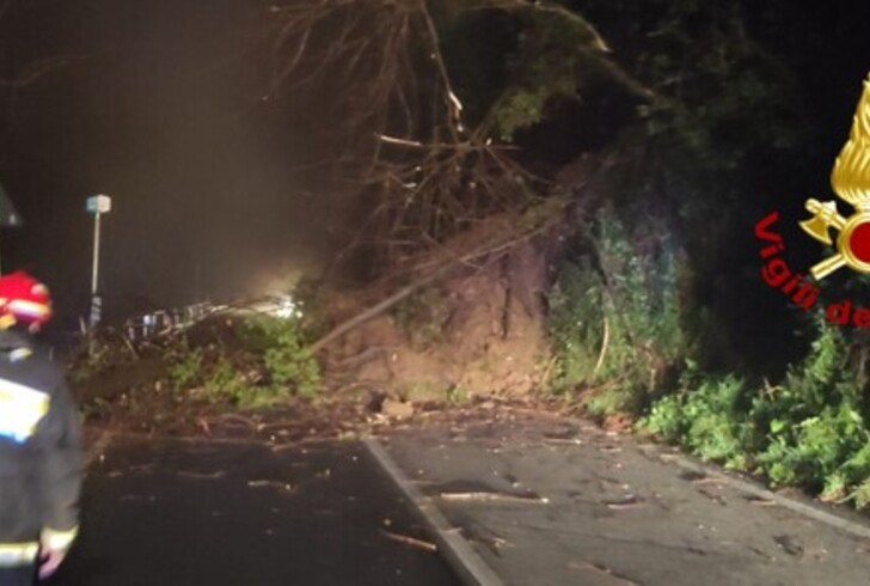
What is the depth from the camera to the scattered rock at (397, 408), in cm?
1595.3
